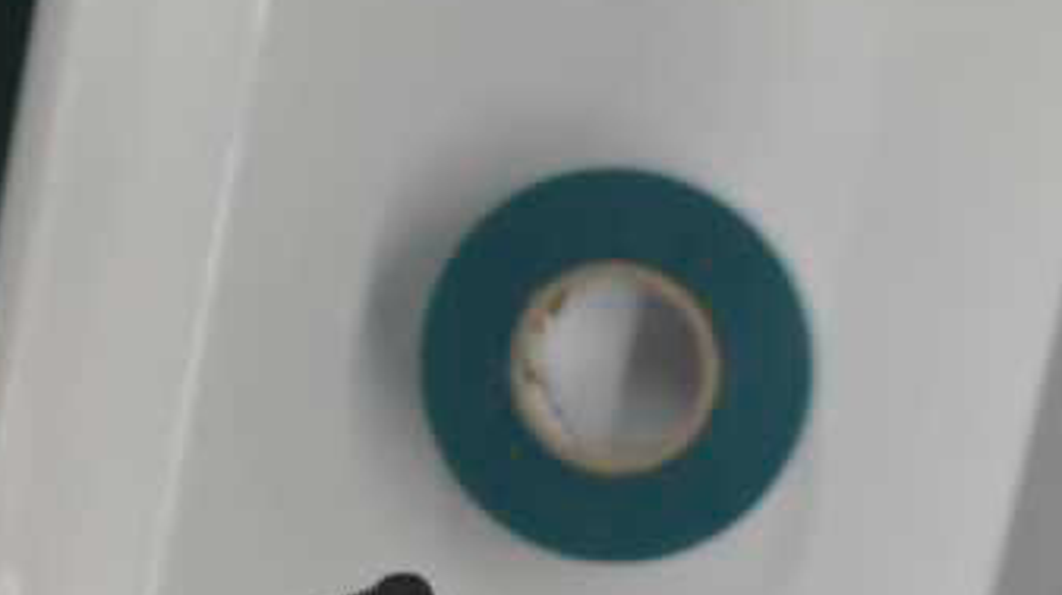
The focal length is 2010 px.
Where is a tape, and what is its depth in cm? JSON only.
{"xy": [594, 489], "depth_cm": 35.9}
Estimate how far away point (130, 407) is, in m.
0.364
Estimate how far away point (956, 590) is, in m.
0.377
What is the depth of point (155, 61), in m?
0.351
